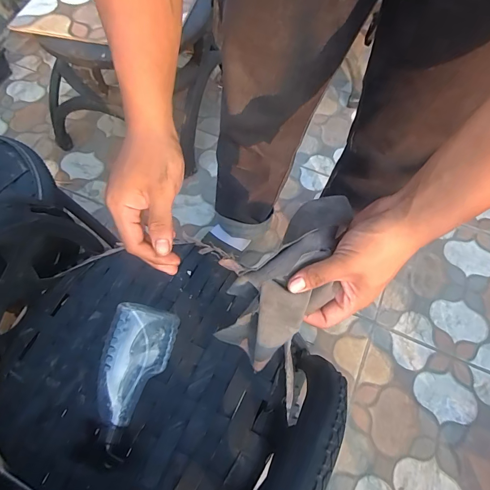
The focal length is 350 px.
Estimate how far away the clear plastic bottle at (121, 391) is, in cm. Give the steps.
Endpoints: (163, 311), (106, 468)
Real size ≈ 24.1 cm
Size in the image = √((163 − 106)² + (468 − 311)²) = 167 px
Distance from the camera = focal length × real size / size in the image = 350 × 24.1 / 167 = 50.5 cm
